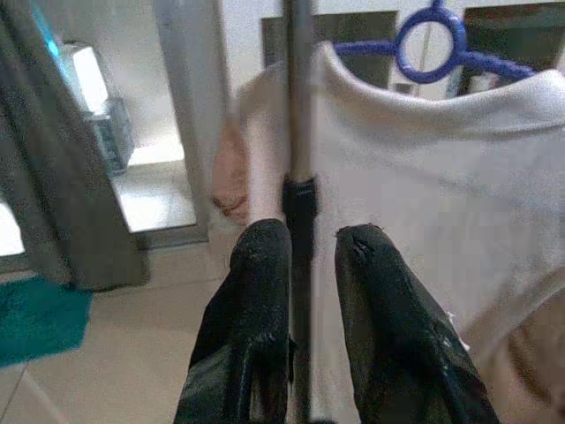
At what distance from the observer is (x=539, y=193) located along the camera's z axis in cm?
22.9

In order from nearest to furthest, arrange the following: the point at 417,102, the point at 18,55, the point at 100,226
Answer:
the point at 417,102 → the point at 18,55 → the point at 100,226

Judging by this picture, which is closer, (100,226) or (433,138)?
(433,138)

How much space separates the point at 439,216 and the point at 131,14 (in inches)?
38.85

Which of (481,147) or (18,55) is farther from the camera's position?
(18,55)

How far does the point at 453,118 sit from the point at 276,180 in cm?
12.6

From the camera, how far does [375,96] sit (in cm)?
24.0

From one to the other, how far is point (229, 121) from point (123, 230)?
833 mm

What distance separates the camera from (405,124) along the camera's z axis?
0.242m

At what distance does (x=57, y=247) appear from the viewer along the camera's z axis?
40.34 inches

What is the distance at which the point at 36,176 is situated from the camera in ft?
2.974

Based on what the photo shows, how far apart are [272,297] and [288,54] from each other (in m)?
0.174

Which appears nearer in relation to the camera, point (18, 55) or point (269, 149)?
point (269, 149)

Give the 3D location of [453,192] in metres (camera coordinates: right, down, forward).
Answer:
(0.122, -0.014, 0.261)

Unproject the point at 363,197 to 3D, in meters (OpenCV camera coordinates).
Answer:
(0.063, -0.011, 0.295)

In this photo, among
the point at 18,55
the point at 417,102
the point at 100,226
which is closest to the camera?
the point at 417,102

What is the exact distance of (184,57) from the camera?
3.136 feet

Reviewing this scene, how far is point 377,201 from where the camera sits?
293mm

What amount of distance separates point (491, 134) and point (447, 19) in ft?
0.248

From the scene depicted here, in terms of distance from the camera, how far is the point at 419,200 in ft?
0.913

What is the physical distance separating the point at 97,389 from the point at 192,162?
0.676m

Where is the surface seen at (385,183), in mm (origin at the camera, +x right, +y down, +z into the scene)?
(78, -22, 280)

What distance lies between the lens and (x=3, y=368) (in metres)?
0.945
